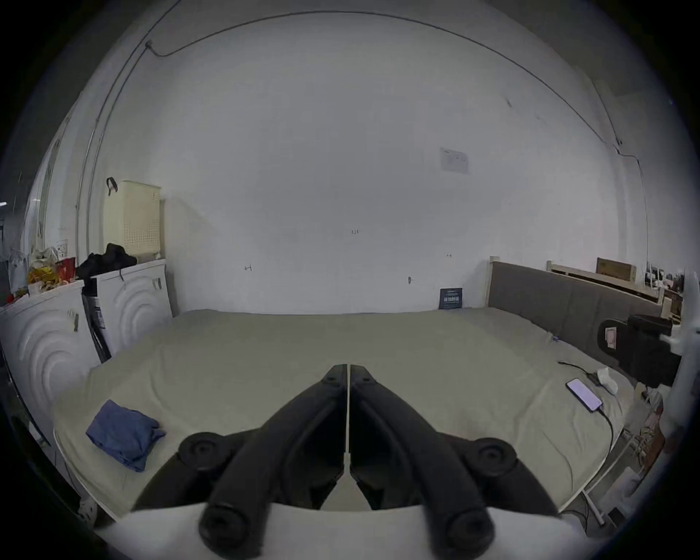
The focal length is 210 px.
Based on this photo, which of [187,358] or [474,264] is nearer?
[187,358]

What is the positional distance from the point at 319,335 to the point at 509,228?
4.930ft

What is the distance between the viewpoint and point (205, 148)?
975 millimetres

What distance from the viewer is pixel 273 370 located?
597 mm

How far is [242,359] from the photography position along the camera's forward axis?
644 millimetres

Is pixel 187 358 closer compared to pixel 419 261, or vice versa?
pixel 187 358

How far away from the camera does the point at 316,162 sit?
1070mm

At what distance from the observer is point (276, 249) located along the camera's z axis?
1145mm

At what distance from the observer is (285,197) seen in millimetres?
1096

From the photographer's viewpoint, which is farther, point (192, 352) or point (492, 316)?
point (492, 316)

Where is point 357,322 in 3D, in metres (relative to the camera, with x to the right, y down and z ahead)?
(0.036, 0.211, 1.027)

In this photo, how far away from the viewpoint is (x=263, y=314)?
1.151 m

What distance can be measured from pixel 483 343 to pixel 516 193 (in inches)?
50.11

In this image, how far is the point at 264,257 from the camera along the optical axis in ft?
3.767

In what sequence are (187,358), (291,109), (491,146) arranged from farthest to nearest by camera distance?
(491,146) > (291,109) > (187,358)

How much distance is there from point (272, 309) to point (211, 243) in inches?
23.03

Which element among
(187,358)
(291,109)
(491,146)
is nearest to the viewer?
(187,358)

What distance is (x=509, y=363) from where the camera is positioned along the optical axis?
563 millimetres

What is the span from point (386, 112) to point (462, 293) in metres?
1.307

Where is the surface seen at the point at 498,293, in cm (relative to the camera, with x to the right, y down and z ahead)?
(94.8, 7.9, 110.4)

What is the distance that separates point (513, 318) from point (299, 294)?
1.243m

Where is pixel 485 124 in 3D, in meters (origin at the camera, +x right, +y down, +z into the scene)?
(1.033, -1.206, 1.058)

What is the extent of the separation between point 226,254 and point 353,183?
88.0 cm
